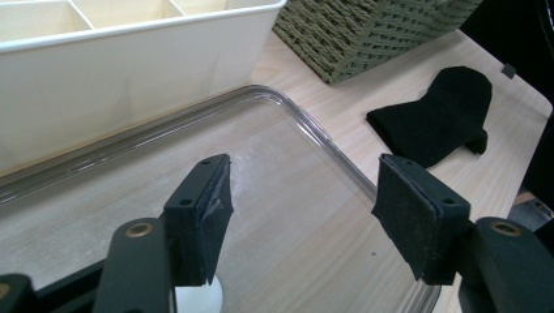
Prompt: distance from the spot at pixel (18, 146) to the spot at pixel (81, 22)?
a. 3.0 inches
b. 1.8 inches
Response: a

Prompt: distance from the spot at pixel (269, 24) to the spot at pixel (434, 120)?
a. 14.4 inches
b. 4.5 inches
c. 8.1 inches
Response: c

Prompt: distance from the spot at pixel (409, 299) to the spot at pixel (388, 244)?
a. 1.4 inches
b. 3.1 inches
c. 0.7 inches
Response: a

